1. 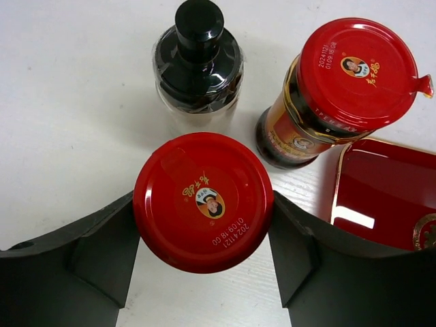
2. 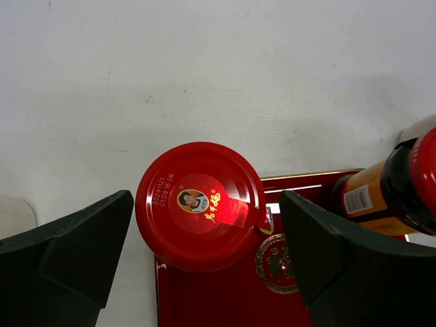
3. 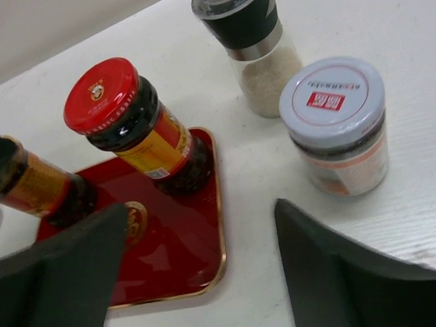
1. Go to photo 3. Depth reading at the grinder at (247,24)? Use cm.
Close to 23.1 centimetres.
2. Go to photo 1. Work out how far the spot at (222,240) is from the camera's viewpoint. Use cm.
11.6 centimetres or so.
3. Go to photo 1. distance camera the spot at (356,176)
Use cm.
I'd say 26.9 centimetres.
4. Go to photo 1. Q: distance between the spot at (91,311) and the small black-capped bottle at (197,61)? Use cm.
That's roughly 12.6 centimetres.
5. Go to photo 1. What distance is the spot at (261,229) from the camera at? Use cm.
About 11.9 centimetres.
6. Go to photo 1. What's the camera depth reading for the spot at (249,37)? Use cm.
Estimated at 29.5 centimetres.
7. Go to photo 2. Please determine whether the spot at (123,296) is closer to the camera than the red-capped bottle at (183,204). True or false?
False
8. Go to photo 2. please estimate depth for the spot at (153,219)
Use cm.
The depth is 12.9 centimetres.
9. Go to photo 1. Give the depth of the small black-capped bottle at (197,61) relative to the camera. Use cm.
Depth: 14.7 centimetres.
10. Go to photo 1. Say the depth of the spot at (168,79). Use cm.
Maybe 15.9 centimetres.
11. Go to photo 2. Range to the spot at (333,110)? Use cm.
About 31.6 centimetres.
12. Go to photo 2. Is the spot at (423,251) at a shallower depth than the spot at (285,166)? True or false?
True
